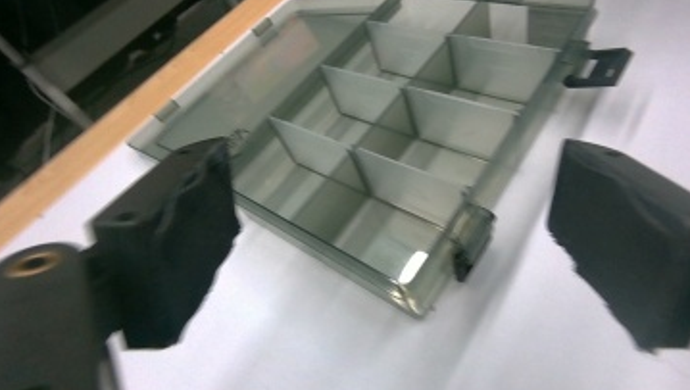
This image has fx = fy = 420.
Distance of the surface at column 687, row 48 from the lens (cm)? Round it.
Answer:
approx. 23 centimeters
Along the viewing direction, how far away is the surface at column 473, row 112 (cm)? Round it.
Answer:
approx. 20 centimeters
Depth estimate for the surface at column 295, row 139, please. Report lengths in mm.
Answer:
approx. 242 millimeters
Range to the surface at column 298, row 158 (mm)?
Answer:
approx. 262 millimeters
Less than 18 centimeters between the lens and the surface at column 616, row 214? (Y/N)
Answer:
Y
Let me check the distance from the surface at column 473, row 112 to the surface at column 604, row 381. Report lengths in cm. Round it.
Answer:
approx. 13 centimeters
